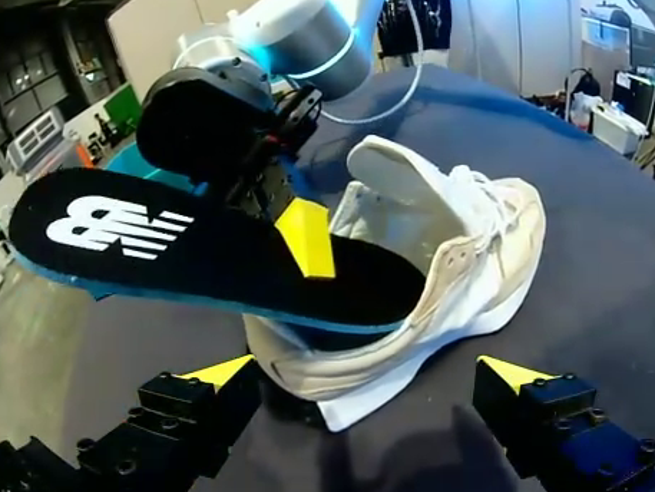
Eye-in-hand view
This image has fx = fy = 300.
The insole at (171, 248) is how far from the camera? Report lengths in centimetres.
About 10.0 centimetres.
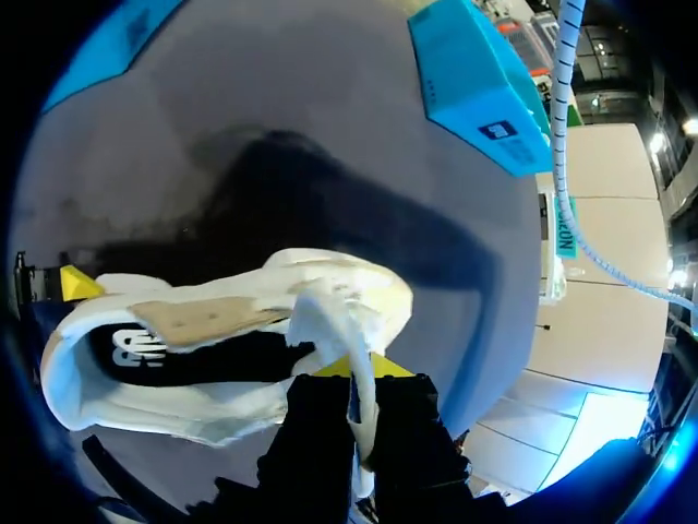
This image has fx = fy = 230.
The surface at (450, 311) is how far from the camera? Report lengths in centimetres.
About 32.6 centimetres.
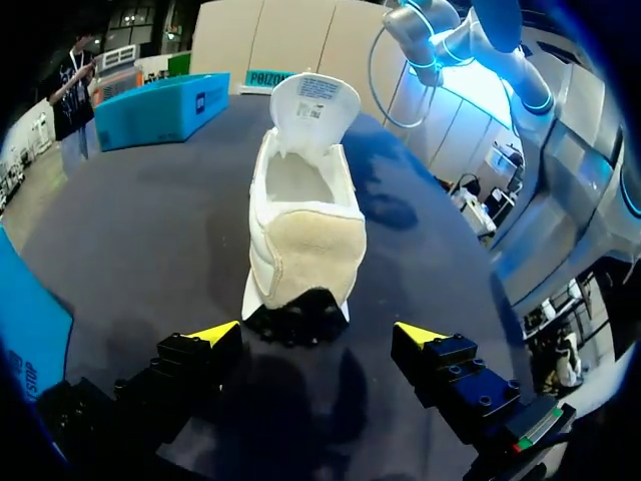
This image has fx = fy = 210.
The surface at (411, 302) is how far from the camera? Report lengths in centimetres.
About 21.9 centimetres.
